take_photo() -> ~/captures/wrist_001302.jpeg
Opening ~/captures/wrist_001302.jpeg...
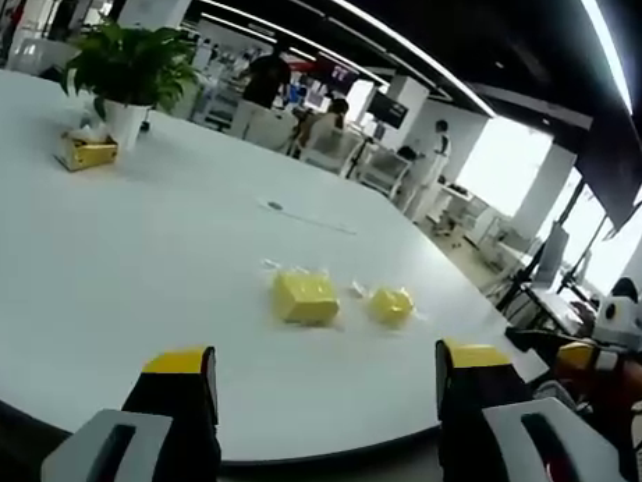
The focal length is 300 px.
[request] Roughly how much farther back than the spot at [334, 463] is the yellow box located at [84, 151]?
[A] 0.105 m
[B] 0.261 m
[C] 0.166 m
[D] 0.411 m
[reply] [C]
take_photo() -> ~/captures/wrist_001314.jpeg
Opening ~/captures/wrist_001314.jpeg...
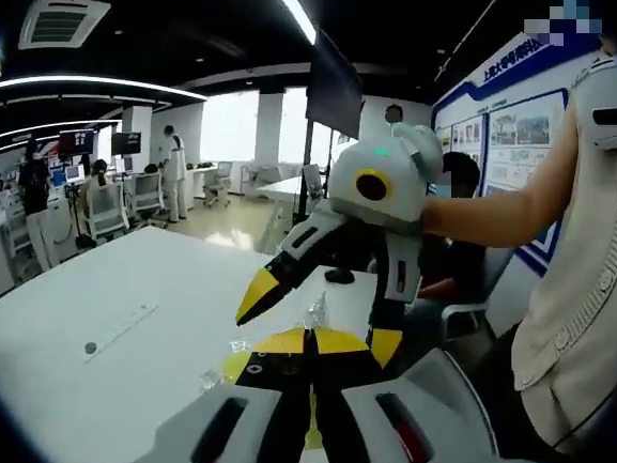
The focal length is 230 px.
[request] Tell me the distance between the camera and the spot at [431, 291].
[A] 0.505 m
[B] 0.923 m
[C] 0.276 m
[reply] [B]
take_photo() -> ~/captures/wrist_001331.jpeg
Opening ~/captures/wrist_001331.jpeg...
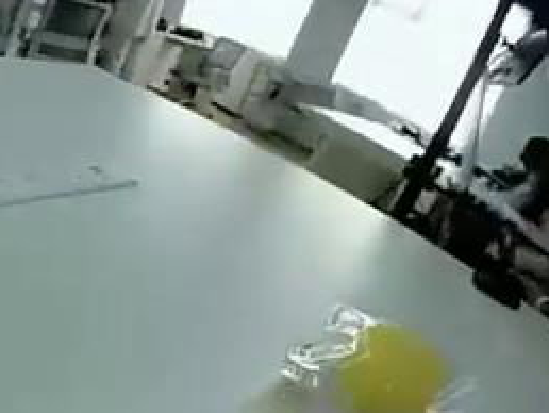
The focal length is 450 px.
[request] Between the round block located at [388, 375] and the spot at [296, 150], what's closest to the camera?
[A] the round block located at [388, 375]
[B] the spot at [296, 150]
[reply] [A]
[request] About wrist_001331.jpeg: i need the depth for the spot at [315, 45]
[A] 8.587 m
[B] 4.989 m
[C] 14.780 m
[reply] [B]
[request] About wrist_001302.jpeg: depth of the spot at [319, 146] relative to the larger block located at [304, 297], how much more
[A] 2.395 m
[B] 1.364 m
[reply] [A]
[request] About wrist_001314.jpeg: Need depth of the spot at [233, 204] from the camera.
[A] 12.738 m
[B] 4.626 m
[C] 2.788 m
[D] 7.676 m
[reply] [B]
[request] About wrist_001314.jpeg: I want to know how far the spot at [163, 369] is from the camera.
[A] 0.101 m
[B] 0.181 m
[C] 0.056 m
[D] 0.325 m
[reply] [D]
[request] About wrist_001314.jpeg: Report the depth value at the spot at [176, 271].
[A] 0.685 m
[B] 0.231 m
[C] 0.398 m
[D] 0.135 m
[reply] [A]
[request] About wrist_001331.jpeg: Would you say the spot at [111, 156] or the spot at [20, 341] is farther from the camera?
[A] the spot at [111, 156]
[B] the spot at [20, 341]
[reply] [A]
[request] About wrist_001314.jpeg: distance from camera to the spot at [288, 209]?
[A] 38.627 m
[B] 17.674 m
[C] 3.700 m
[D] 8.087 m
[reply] [C]
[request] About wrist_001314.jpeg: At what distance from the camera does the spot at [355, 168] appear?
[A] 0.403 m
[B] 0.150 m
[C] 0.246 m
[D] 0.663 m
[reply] [B]
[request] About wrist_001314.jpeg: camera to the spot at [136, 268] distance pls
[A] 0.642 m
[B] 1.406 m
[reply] [A]
